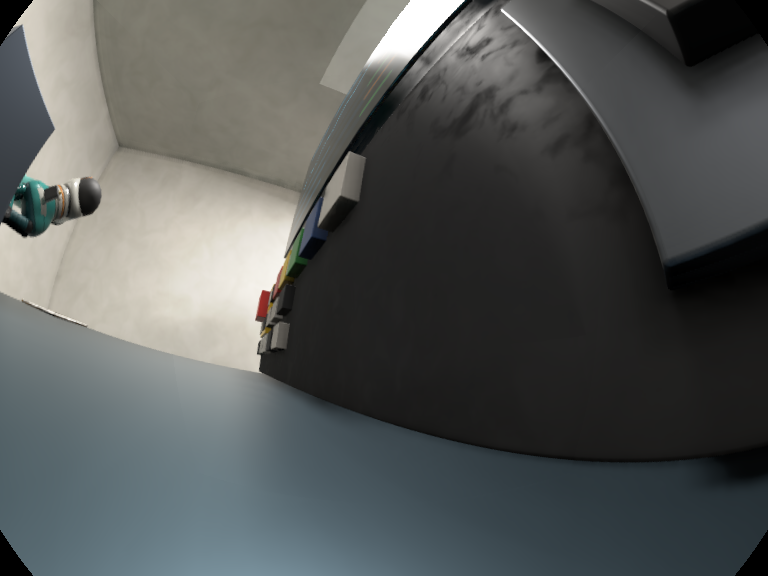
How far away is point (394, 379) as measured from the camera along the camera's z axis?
16.7cm

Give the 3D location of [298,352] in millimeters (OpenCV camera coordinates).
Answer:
(-139, 105, 422)

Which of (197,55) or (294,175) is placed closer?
(197,55)

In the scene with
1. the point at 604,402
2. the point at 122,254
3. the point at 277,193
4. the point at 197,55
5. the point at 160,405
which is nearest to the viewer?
the point at 604,402

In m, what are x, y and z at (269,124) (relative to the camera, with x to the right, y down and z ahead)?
(-1.302, -1.859, 2.537)

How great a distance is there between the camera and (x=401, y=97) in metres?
0.394

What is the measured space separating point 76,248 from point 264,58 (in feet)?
10.769

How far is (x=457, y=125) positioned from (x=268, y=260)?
3.510 metres

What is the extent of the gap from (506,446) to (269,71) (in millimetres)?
3014

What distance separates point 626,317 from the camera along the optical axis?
61 millimetres

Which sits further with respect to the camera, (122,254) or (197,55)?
(122,254)

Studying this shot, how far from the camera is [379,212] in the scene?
0.830ft

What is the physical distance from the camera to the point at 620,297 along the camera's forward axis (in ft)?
0.210

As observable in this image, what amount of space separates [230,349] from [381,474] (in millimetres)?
3337

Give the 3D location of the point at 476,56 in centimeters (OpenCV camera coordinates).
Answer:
(7.6, -19.0, 15.9)

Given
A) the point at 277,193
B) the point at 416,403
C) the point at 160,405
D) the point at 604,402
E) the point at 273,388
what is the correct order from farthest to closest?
the point at 277,193
the point at 273,388
the point at 416,403
the point at 160,405
the point at 604,402

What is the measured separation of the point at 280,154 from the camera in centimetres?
301.4

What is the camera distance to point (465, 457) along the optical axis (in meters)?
0.085

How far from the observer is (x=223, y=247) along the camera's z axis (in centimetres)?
303.1

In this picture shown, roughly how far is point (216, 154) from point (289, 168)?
1.083 meters

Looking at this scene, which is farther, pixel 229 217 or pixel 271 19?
pixel 229 217

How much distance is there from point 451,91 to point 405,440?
25.0 cm

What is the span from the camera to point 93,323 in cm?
189.8
